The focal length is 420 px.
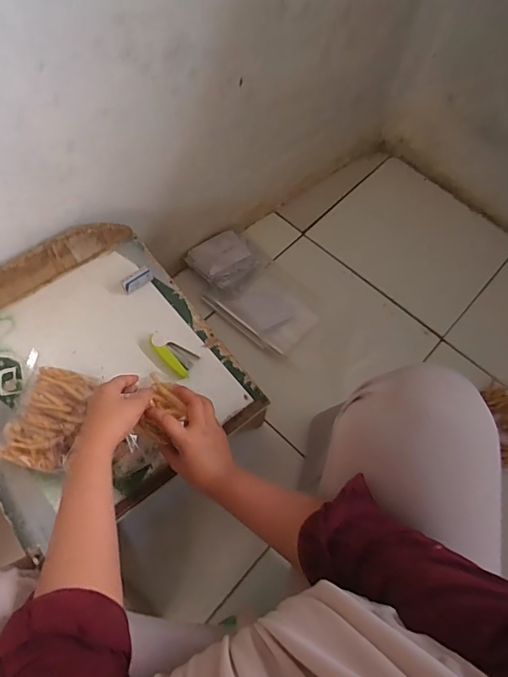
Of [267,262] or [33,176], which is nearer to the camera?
[33,176]

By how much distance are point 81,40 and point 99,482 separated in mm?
508

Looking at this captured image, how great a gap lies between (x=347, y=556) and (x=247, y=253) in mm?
646

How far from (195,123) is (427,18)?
0.555 metres

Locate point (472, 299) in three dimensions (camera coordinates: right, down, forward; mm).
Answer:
(512, -92, 992)

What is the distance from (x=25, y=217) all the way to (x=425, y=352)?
80.2 centimetres

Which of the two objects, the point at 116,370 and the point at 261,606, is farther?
the point at 261,606

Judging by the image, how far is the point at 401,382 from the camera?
0.479 meters

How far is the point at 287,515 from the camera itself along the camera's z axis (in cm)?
46.3

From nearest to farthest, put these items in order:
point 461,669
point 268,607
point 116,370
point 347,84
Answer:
1. point 461,669
2. point 116,370
3. point 268,607
4. point 347,84

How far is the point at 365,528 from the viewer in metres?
0.414

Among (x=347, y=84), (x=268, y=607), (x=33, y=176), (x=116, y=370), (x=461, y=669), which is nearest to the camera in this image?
(x=461, y=669)

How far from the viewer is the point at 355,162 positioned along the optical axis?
3.560ft

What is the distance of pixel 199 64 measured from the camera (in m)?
0.628

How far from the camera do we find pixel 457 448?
0.461 meters

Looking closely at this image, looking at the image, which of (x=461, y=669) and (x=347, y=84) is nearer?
(x=461, y=669)

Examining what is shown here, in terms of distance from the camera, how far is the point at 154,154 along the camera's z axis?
0.698 metres

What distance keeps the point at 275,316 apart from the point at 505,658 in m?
0.682

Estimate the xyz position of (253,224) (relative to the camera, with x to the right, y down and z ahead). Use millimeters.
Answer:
(-1, -278, 1031)

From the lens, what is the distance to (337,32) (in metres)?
0.746

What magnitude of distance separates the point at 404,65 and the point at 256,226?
487mm

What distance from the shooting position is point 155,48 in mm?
568

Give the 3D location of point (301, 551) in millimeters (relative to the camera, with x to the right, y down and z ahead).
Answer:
(47, 213, 424)
